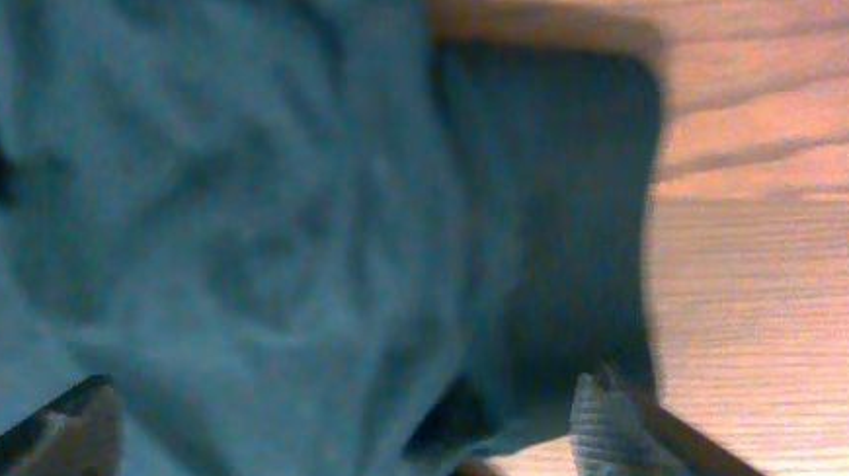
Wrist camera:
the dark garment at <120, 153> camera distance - 25 cm
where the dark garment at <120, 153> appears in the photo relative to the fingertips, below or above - Above
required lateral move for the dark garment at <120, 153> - Left
